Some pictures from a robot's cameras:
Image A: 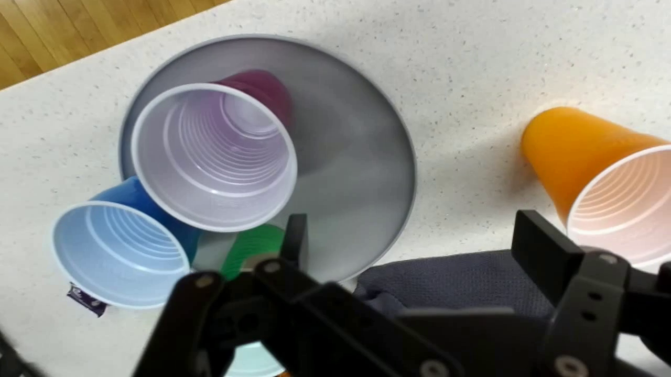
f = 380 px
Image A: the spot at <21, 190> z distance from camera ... 36.9 cm
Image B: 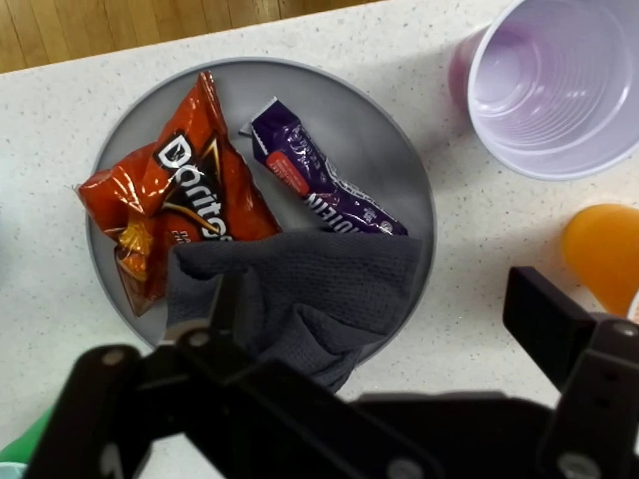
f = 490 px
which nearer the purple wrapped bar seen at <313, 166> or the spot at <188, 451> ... the purple wrapped bar seen at <313, 166>
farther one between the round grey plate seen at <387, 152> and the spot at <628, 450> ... the round grey plate seen at <387, 152>
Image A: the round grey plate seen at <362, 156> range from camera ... 34.2 cm
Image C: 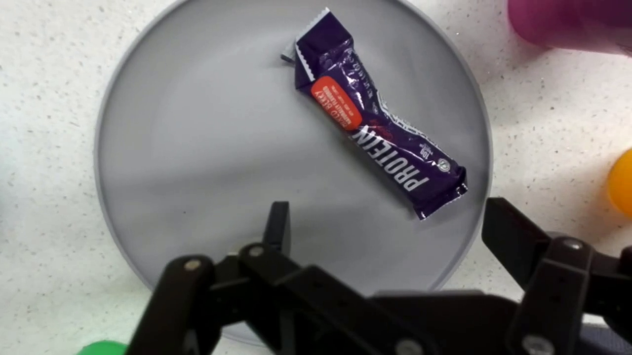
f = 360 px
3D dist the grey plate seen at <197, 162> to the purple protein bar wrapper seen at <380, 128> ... 12.8 cm
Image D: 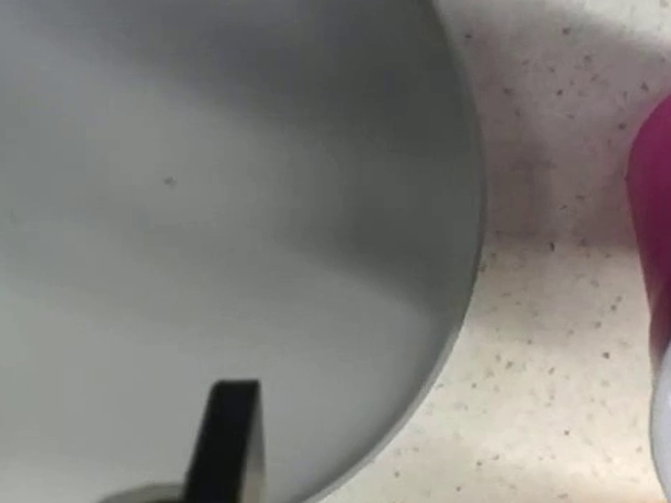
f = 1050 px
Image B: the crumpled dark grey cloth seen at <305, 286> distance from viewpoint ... 35.2 cm
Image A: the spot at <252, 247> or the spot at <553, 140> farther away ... the spot at <252, 247>
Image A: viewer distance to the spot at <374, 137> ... 33.2 cm
